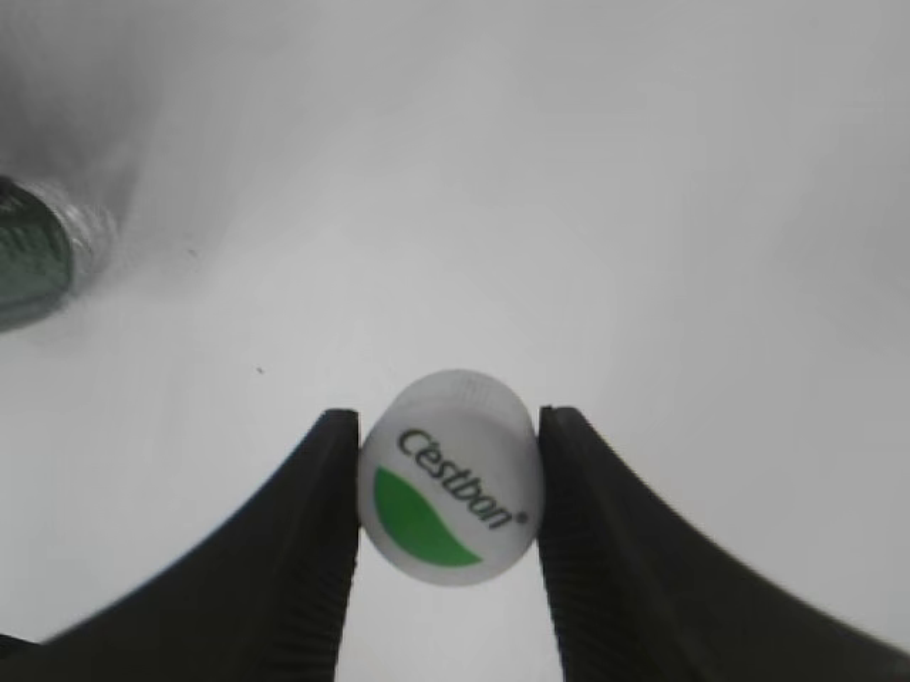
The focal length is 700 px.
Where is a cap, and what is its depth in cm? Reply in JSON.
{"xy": [451, 476], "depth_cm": 10.7}
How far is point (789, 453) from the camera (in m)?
0.29
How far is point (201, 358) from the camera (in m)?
0.30
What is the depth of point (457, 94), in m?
0.27
